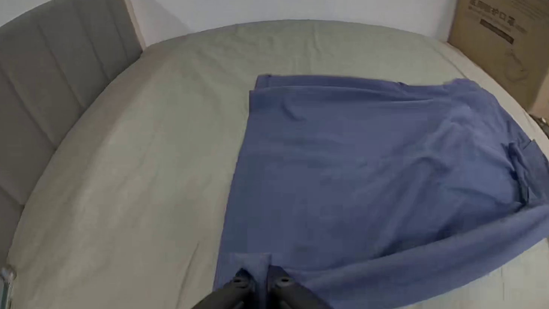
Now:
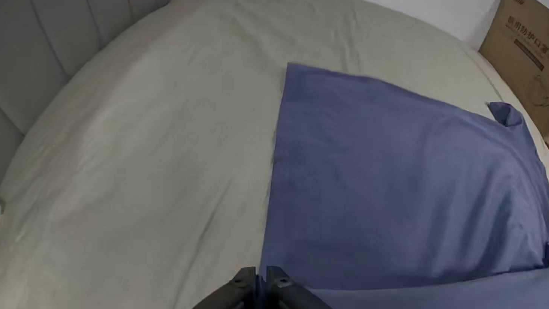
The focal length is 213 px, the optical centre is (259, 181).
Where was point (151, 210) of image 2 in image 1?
[139, 267]
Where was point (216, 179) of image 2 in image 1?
[187, 234]
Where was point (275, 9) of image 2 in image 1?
[236, 49]
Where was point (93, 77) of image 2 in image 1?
[79, 142]
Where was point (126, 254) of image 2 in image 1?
[124, 305]
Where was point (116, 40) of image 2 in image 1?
[96, 101]
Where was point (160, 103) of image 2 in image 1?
[137, 168]
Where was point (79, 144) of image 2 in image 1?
[74, 211]
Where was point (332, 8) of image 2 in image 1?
[292, 34]
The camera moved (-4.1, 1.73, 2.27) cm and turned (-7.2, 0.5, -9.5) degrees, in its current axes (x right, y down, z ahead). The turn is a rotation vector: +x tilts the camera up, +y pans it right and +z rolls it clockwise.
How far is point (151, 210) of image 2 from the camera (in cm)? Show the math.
Match in image 1: (139, 267)
Lens distortion: too large to triangulate
Depth by eye ≈ 16.5 cm
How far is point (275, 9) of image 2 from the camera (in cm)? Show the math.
Match in image 1: (236, 49)
Lens distortion: too large to triangulate
Depth by eye ≈ 41.5 cm
